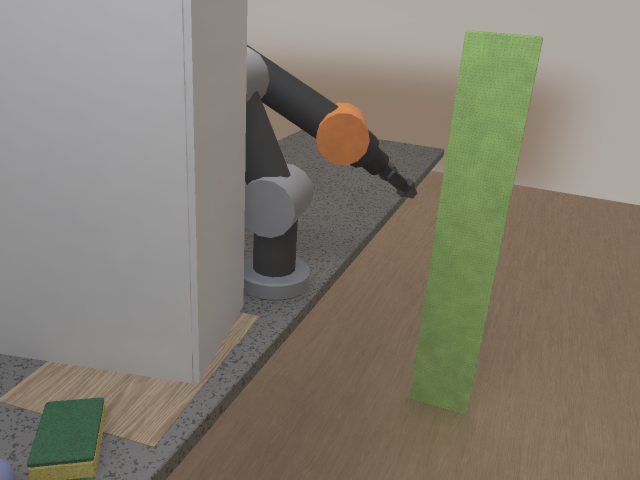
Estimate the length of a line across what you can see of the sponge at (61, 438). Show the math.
Real size ≈ 7.3 cm
Edge pixels: (35, 438), (101, 438)
Apparent size = 101 − 35 = 66 px
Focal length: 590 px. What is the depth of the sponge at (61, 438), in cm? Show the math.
Distance from the camera = focal length × real size ÷ apparent size = 590 × 7.3 ÷ 66 = 65.3 cm
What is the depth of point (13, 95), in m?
0.71
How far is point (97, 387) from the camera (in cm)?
81.3
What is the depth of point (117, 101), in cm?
68.9
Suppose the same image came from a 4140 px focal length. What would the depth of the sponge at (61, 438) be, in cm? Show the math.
Distance from the camera = focal length × real size ÷ apparent size = 4140 × 7.3 ÷ 66 = 457.9 cm
